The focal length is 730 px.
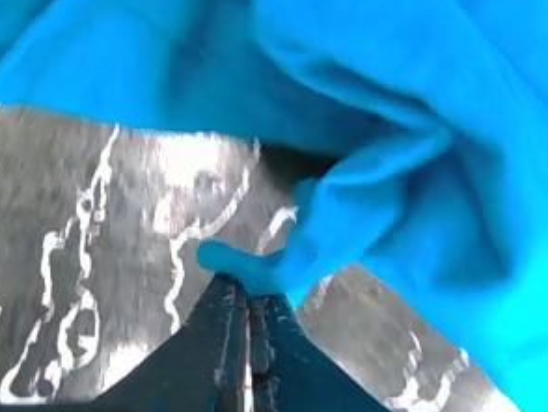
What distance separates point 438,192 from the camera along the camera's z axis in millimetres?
184

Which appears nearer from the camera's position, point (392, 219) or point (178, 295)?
point (392, 219)

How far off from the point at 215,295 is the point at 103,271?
80mm

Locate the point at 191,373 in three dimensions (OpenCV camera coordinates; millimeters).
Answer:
(-11, 21, 92)

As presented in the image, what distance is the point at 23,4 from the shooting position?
0.512 feet

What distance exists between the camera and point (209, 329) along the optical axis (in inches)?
4.35

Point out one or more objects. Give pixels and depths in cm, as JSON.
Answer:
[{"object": "teal shirt", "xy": [446, 21], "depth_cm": 16.2}]

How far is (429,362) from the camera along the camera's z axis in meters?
0.24

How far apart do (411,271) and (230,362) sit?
10.0 cm

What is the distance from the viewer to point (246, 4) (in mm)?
159

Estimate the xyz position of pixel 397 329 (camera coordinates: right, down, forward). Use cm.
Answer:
(3.9, 3.9, 23.2)

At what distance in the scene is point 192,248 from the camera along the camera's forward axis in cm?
20.2

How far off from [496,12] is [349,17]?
0.146 feet

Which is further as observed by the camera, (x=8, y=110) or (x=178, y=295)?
(x=178, y=295)

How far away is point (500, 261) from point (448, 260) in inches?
0.51

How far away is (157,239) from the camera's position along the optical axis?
198 millimetres

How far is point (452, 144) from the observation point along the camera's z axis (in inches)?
6.96

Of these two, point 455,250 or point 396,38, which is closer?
point 396,38
